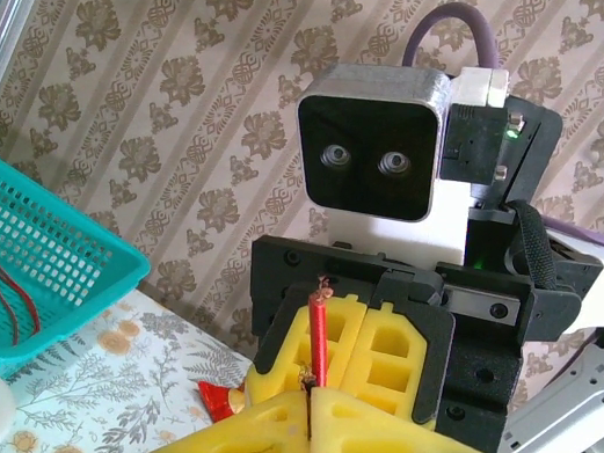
**Question:** How far is the point at 288,97 from the point at 479,227?
(a) 0.473 metres
(b) 0.777 metres
(c) 1.277 metres
**Answer:** (a)

**Question:** Would the point at 288,97 be more than 0.4 metres from the camera in this shot?
(a) Yes
(b) No
**Answer:** (a)

**Question:** between the point at 479,227 and the point at 268,278 which is further from camera
(a) the point at 268,278
(b) the point at 479,227
**Answer:** (b)

**Question:** I'd like to know the distance between the point at 146,239 and the point at 351,90.
(a) 1.250 metres
(b) 0.332 metres
(c) 0.644 metres
**Answer:** (c)

**Question:** What distance is the point at 351,90 from the camera at?
(a) 0.268 metres
(b) 0.564 metres
(c) 0.128 metres
**Answer:** (c)

**Question:** camera to the point at 379,280 longer than camera to the point at 146,239?
(a) Yes
(b) No
**Answer:** (b)

**Question:** Find the depth of the point at 172,92.
(a) 0.154 metres
(b) 0.665 metres
(c) 1.381 metres
(d) 0.320 metres
**Answer:** (b)

